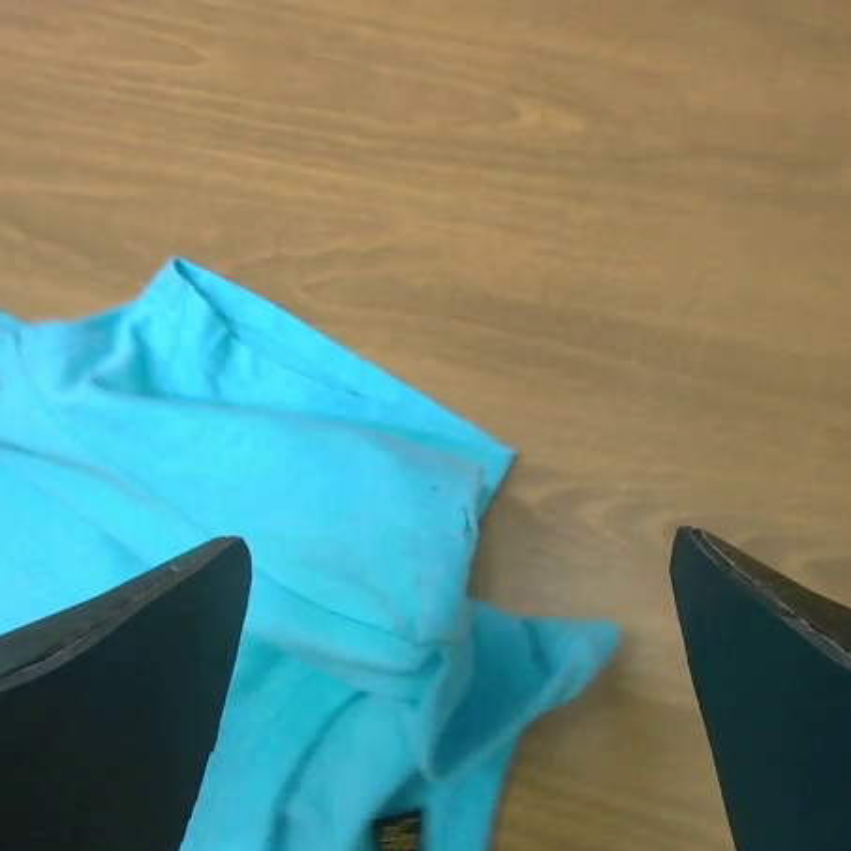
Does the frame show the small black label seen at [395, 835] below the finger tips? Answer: Yes.
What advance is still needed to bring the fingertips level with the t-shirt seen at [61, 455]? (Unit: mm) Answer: 90mm.
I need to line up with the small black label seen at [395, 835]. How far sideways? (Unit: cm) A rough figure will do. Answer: About 2cm to the left, I think.
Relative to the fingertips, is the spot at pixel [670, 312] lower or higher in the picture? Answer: In the picture, the spot at pixel [670, 312] appears higher than the fingertips.
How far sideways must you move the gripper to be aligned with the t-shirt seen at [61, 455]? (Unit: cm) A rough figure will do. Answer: My estimate is 15cm to the left.
